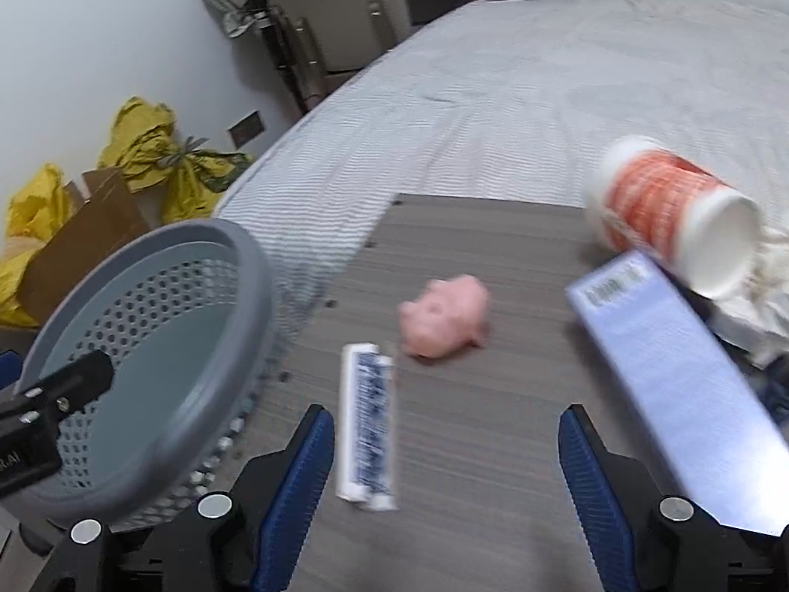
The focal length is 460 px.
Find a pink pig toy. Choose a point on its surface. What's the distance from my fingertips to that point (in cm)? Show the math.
Where the fingertips would meet: at (449, 438), depth ≈ 12.9 cm
Pink pig toy: at (445, 318), depth ≈ 23.1 cm
Ahead = object depth − fingertip depth = 23.1 − 12.9 = 10.2 cm
Right of the fingertips ≈ -0.1 cm
Down from the fingertips ≈ -3.3 cm
Total distance = √(ahead² + right² + down²) = √(10.2² + (-0.1)² + (-3.3)²) = 10.7 cm
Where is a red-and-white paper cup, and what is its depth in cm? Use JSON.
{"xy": [654, 199], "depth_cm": 19.9}
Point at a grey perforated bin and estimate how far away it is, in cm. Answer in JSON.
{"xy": [178, 308], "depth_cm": 40.0}
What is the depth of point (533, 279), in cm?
27.3
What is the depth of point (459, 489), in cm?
19.7
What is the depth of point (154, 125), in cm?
108.1
